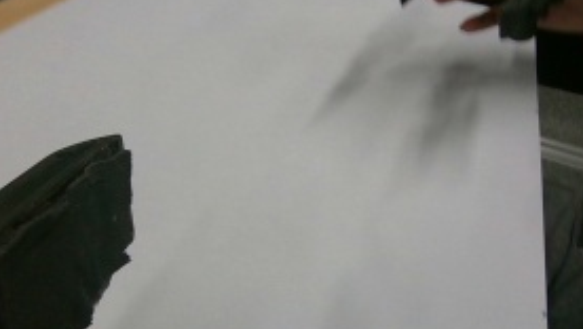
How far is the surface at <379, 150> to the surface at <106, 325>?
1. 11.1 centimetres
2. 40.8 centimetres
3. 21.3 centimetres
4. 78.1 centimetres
3

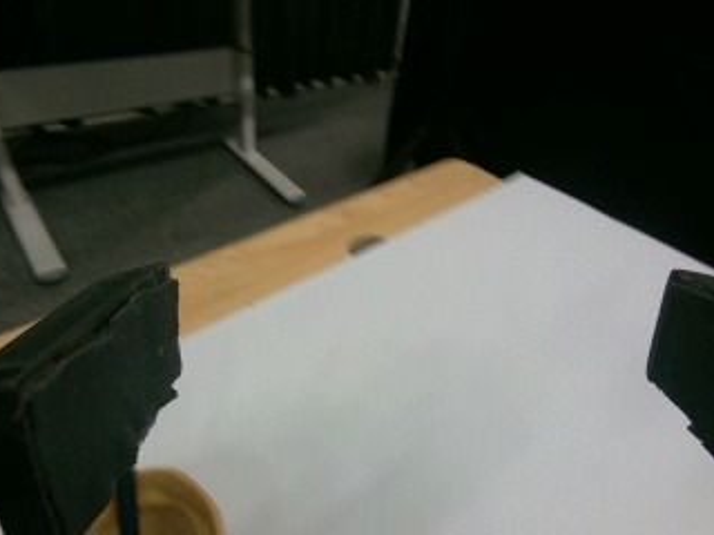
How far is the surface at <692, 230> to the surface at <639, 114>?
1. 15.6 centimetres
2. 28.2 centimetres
2

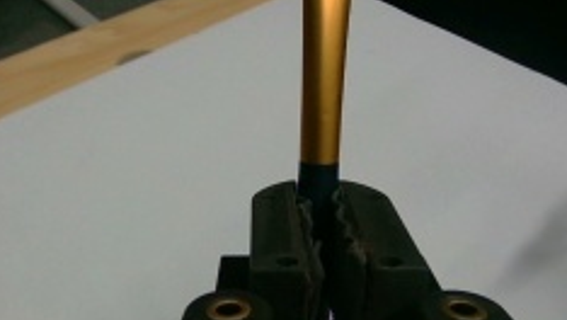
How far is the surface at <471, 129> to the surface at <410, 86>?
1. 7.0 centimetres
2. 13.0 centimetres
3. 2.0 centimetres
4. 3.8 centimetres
1

